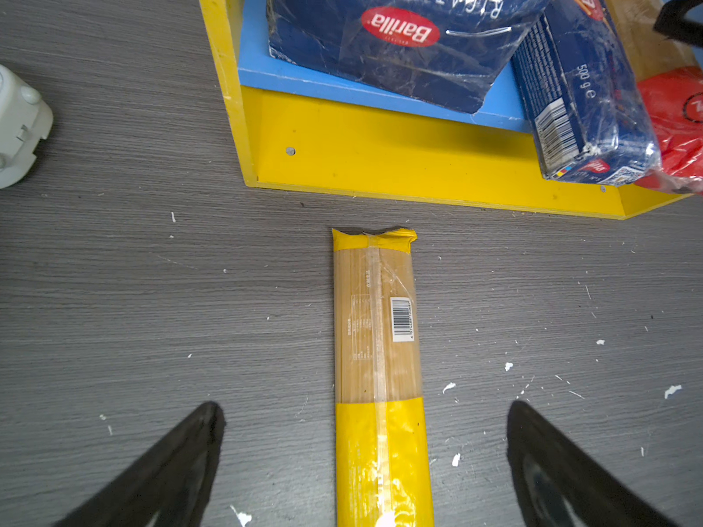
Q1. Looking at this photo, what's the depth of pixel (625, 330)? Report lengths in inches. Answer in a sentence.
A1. From the lens, pixel (625, 330) is about 14.3 in away.

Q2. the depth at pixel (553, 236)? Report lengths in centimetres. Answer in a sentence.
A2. The depth of pixel (553, 236) is 37.4 cm.

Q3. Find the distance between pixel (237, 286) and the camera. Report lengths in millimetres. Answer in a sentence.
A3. Pixel (237, 286) has a depth from the camera of 279 mm.

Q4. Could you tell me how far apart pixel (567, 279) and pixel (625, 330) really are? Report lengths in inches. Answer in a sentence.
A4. The distance from pixel (567, 279) to pixel (625, 330) is 3.8 in.

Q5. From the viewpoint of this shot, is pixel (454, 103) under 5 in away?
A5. No

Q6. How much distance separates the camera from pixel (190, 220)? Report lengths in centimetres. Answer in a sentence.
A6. From the viewpoint of this photo, pixel (190, 220) is 28.3 cm away.

